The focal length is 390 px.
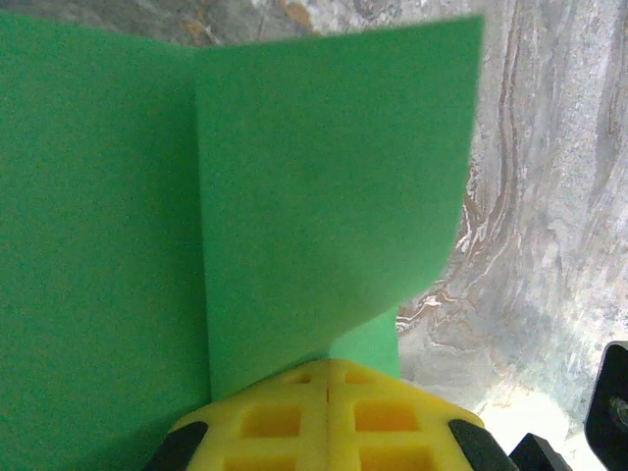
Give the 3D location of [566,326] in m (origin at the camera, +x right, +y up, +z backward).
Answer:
(0.195, -0.071, -0.299)

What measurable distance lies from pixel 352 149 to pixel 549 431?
1.621 feet

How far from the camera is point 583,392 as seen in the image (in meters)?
0.538

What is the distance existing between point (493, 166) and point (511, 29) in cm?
3.9

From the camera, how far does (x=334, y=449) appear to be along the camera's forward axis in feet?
0.183

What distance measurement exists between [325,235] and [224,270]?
1.9 centimetres

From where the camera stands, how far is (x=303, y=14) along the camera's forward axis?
0.201 ft

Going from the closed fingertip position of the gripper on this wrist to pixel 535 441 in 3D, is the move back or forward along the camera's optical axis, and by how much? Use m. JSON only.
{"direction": "forward", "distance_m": 0.060}

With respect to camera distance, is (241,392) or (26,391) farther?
(241,392)

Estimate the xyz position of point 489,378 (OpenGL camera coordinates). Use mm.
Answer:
(87, -73, -196)

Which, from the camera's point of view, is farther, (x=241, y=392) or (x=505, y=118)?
(x=505, y=118)

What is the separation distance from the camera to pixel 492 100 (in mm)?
111

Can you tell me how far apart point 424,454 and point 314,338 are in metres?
0.031

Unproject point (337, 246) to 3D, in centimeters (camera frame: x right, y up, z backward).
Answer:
(0.3, -0.2, -7.3)

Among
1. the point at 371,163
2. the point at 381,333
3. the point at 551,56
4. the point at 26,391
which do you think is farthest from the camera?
the point at 551,56

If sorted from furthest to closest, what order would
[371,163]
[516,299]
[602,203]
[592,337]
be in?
[592,337] → [602,203] → [516,299] → [371,163]

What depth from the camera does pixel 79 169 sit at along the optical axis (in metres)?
0.045

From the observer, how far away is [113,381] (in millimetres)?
56

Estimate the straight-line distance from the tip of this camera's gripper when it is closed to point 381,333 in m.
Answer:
0.021

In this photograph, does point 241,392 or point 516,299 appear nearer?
point 241,392

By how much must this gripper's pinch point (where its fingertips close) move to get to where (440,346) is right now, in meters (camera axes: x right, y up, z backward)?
(0.043, -0.005, -0.046)

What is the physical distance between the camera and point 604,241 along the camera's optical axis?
0.994ft

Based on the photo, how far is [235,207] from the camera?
6.0 centimetres

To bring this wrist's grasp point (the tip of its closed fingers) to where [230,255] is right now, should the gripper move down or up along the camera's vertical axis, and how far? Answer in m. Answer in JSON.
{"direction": "up", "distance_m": 0.032}

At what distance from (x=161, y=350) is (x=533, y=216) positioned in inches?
6.32

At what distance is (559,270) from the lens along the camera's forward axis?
229mm

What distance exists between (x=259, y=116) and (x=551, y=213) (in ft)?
0.580
